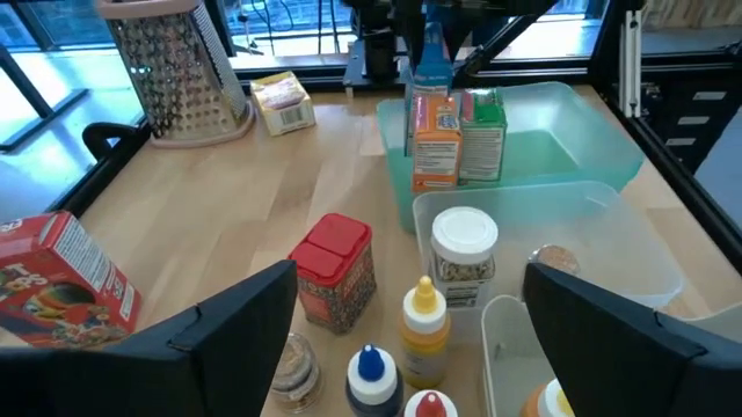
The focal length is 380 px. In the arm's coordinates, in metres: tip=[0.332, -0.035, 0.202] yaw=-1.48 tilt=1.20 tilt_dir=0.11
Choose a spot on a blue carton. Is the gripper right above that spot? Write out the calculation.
Blue carton: at (429, 58)
Where the gripper would land: below the image
Error right in the image ~ 0.041 m
Error up in the image ~ 0.308 m
Image right, in the arm's axes = (cos(yaw), sin(yaw)) = (cos(-1.48), sin(-1.48)) = (0.091, -0.996)
Image up, in the arm's axes = (-sin(yaw), cos(yaw)) = (0.996, 0.091)
Move = error right * image right + error up * image up = 0.041 * (0.091, -0.996) + 0.308 * (0.996, 0.091) = (0.310, -0.013) m
Goal = tip + move = (0.332, -0.035) + (0.310, -0.013) = (0.642, -0.048) m
Distance to move = sqrt(0.310**2 + (-0.013)**2) = 0.310 m
Lined up (within 0.02 m)? 0.310 >= 0.02, so no
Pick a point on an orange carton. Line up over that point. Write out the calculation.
Orange carton: at (437, 146)
Where the gripper would land: below the image
Error right in the image ~ 0.041 m
Error up in the image ~ 0.219 m
Image right, in the arm's axes = (cos(yaw), sin(yaw)) = (cos(-1.48), sin(-1.48)) = (0.091, -0.996)
Image up, in the arm's axes = (-sin(yaw), cos(yaw)) = (0.996, 0.091)
Move = error right * image right + error up * image up = 0.041 * (0.091, -0.996) + 0.219 * (0.996, 0.091) = (0.222, -0.021) m
Goal = tip + move = (0.332, -0.035) + (0.222, -0.021) = (0.554, -0.056) m
Distance to move = sqrt(0.222**2 + (-0.021)**2) = 0.223 m
Lined up before moving (within 0.02 m)? 0.223 >= 0.02, so no
